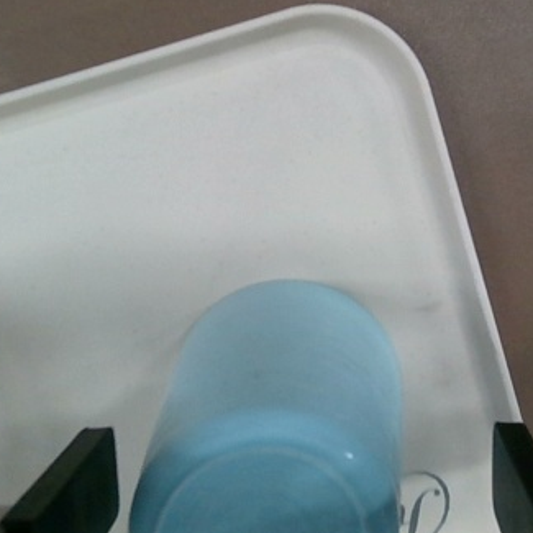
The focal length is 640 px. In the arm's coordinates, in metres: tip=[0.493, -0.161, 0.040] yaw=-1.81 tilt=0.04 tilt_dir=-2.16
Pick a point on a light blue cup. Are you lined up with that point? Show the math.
Light blue cup: pixel (273, 432)
Spot straight below the gripper: (307, 437)
Offset right in the image: about -0.005 m
Offset up in the image: about 0.020 m
Image right, in the arm's axes = (cos(yaw), sin(yaw)) = (cos(-1.81), sin(-1.81)) = (-0.237, -0.972)
Image up, in the arm's axes = (-sin(yaw), cos(yaw)) = (0.972, -0.237)
Move = offset right * image right + offset up * image up = -0.005 * (-0.237, -0.972) + 0.020 * (0.972, -0.237) = (0.021, 0.000) m
Goal = tip + move = (0.493, -0.161) + (0.021, 0.000) = (0.514, -0.161) m
Length of the move = sqrt(0.021^2 + 0.000^2) = 0.021 m
Lined up (within 0.02 m)? 0.021 >= 0.02, so no
